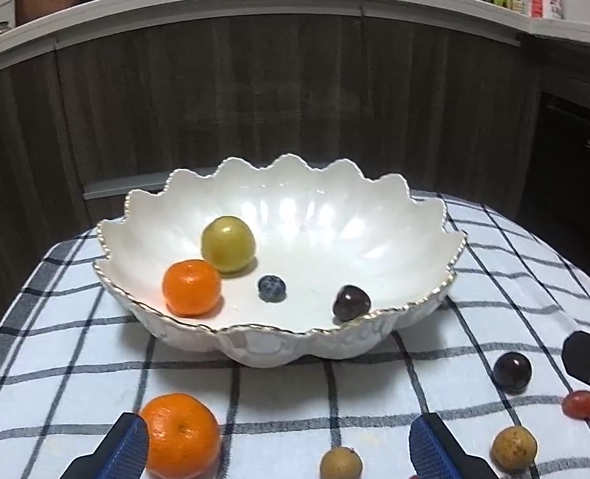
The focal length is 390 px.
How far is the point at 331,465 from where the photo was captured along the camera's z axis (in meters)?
0.16

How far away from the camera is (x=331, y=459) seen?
16.4 cm

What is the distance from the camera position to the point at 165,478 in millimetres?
156

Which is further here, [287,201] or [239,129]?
[239,129]

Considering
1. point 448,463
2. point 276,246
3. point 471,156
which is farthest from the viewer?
point 471,156

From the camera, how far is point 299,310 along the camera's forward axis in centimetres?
28.5

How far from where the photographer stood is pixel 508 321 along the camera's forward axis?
279 mm

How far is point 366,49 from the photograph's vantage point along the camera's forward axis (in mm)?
672

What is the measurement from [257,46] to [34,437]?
26.94 inches

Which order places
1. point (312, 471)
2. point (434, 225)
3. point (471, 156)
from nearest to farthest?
point (312, 471) < point (434, 225) < point (471, 156)

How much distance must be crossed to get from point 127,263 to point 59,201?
2.045 ft

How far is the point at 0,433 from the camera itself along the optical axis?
174mm

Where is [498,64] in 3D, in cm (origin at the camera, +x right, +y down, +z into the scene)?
(42.7, -39.3, 68.5)

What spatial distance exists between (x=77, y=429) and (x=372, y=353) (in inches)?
8.00

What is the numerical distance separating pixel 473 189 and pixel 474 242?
500mm

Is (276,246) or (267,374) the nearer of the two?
(267,374)

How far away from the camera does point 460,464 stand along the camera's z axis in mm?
75

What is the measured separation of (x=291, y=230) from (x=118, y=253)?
0.18m

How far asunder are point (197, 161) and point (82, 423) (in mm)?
624

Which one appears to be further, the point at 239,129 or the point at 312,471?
the point at 239,129

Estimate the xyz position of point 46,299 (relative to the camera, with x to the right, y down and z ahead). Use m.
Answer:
(-0.230, 0.046, 0.301)

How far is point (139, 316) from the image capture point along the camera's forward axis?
199mm

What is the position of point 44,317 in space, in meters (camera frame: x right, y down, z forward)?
(-0.218, 0.058, 0.280)
